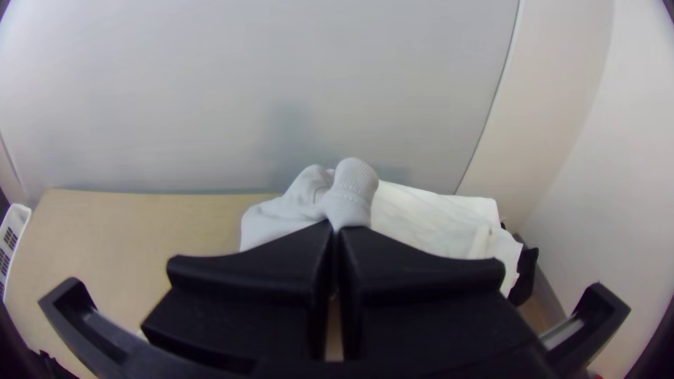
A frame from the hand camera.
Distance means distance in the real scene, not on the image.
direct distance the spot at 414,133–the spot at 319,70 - 0.285m
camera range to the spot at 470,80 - 0.517m
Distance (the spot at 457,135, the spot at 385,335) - 0.677m
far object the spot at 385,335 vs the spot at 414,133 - The spot at 414,133
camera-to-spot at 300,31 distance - 0.380m
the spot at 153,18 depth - 0.279m
